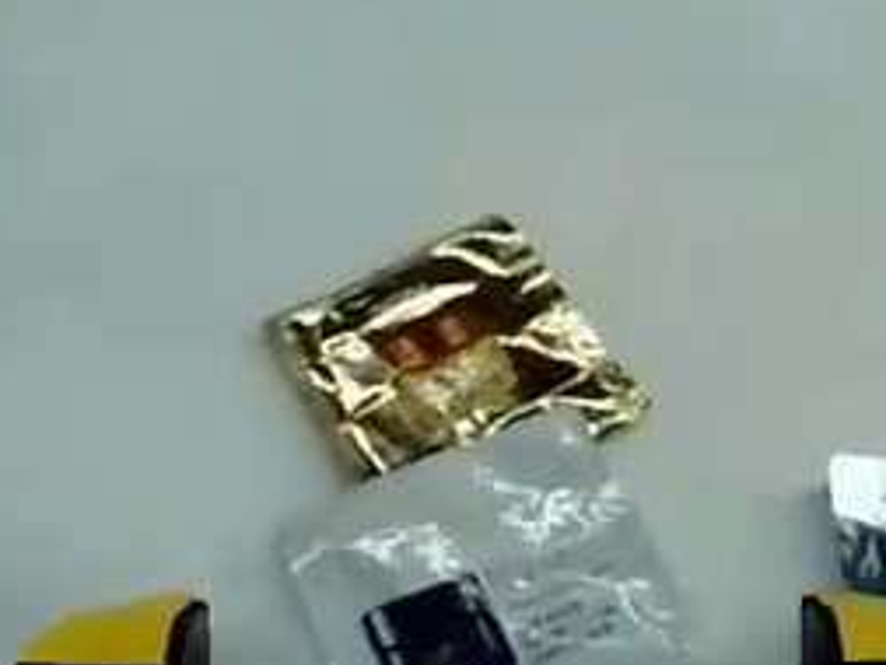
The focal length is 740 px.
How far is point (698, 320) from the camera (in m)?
0.170
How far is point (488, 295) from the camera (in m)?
0.172
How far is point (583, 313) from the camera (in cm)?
17.1
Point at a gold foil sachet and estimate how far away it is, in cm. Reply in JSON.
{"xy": [446, 348], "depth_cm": 16.3}
